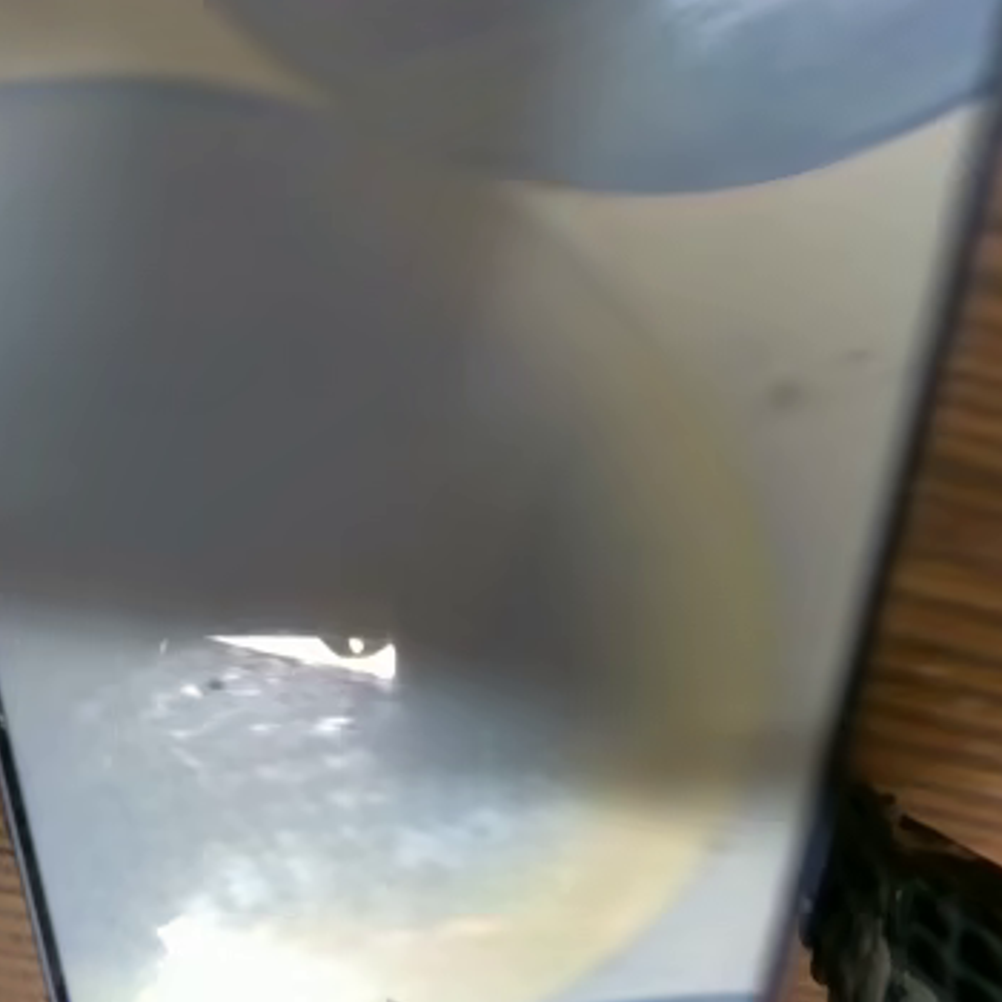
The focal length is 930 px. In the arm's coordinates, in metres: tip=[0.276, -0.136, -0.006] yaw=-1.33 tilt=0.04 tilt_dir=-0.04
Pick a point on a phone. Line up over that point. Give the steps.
Phone: at (427, 296)
Spot straight below the gripper: (379, 843)
Offset right in the image ≈ 0.003 m
Offset up in the image ≈ 0.056 m
Image right, in the arm's axes = (cos(yaw), sin(yaw)) = (cos(-1.33), sin(-1.33)) = (0.238, -0.971)
Image up, in the arm's axes = (-sin(yaw), cos(yaw)) = (0.971, 0.238)
Move = offset right * image right + offset up * image up = 0.003 * (0.238, -0.971) + 0.056 * (0.971, 0.238) = (0.055, 0.010) m
Target = tip + move = (0.276, -0.136) + (0.055, 0.010) = (0.331, -0.126) m
Distance to move = sqrt(0.055^2 + 0.010^2) = 0.056 m
Already lined up (within 0.02 m)? 0.056 >= 0.02, so no
